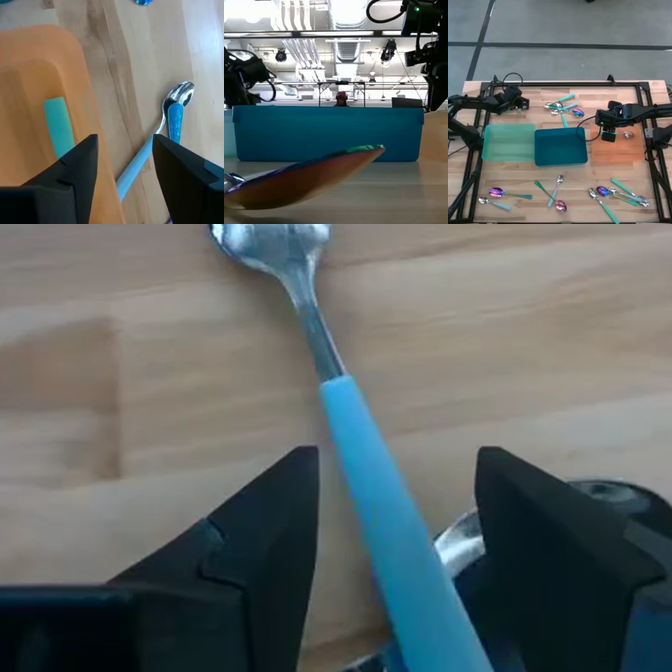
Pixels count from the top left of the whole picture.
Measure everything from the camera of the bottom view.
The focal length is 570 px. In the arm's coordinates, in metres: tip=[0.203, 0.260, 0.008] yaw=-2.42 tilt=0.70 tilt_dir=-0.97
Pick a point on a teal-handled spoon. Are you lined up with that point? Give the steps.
Teal-handled spoon: pixel (307, 330)
Spot straight below the gripper: (394, 476)
Offset right in the picture ~ -0.019 m
Offset up in the picture ~ 0.035 m
Picture right, in the arm's axes = (cos(yaw), sin(yaw)) = (cos(-2.42), sin(-2.42)) = (-0.751, -0.661)
Picture up, in the arm's axes = (-sin(yaw), cos(yaw)) = (0.661, -0.751)
Move = offset right * picture right + offset up * picture up = -0.019 * (-0.751, -0.661) + 0.035 * (0.661, -0.751) = (0.037, -0.014) m
Target = tip + move = (0.203, 0.260) + (0.037, -0.014) = (0.240, 0.246) m
Distance to move = sqrt(0.037**2 + (-0.014)**2) = 0.040 m
Lined up (within 0.02 m)? 0.040 >= 0.02, so no
